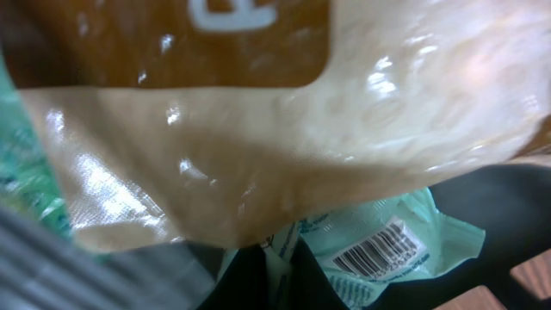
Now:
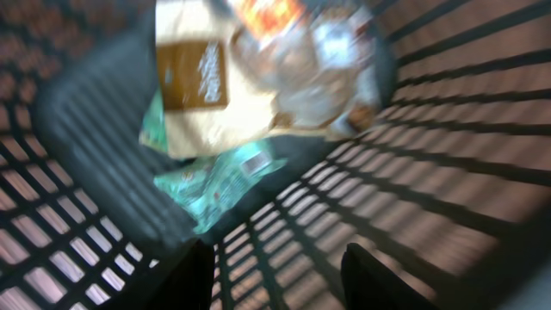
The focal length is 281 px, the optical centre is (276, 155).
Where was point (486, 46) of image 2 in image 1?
out of view
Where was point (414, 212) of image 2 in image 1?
out of view
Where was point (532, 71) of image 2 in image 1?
out of view
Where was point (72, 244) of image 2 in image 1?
out of view
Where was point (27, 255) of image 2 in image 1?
out of view
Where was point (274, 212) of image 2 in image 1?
out of view
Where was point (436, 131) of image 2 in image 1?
out of view
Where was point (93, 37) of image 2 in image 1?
out of view
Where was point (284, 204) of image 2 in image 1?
out of view
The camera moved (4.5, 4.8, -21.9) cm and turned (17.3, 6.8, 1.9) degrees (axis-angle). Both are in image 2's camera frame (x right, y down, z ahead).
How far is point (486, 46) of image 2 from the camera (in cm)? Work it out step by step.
Match in image 1: out of view, so can't triangulate
Estimated depth ≈ 22.9 cm
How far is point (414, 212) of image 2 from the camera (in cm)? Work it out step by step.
Match in image 1: out of view, so can't triangulate
Estimated depth ≈ 17.0 cm
